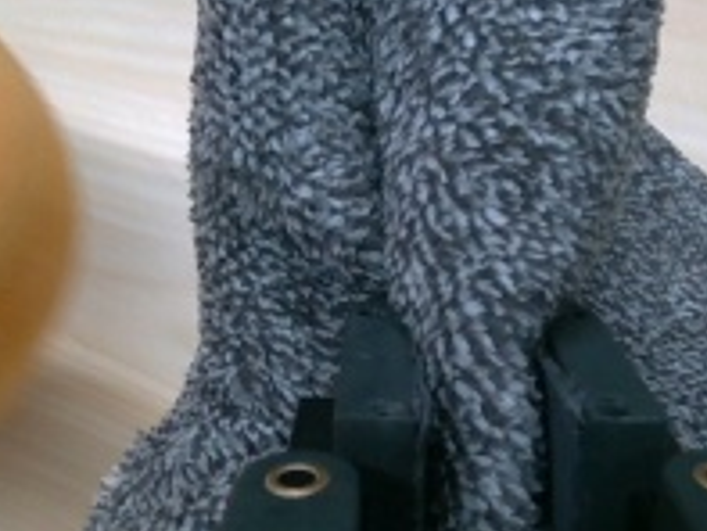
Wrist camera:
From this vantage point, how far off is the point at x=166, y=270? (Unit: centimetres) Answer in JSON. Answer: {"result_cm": 25.1}
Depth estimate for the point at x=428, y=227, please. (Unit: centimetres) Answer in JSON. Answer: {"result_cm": 9.0}
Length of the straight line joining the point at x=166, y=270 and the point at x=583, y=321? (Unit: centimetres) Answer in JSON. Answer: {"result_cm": 18.4}
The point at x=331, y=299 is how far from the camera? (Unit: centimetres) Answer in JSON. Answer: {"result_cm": 9.7}
